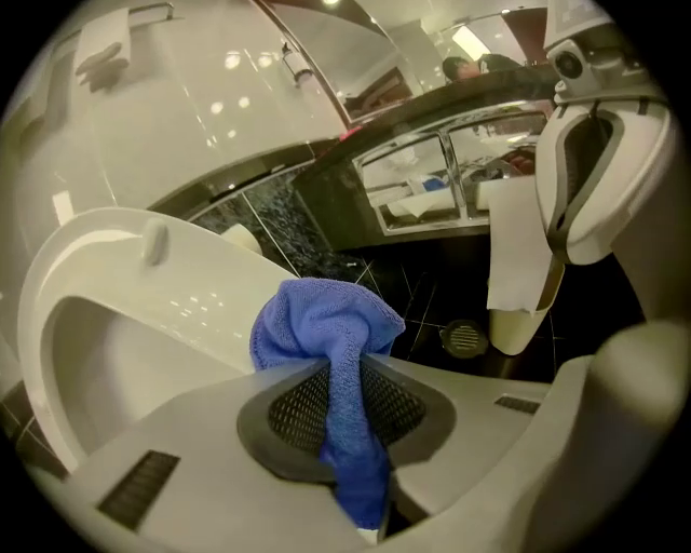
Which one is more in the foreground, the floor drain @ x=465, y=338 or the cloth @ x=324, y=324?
The cloth.
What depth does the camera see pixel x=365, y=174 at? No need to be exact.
Roughly 10 inches.
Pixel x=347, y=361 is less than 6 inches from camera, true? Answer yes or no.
Yes.
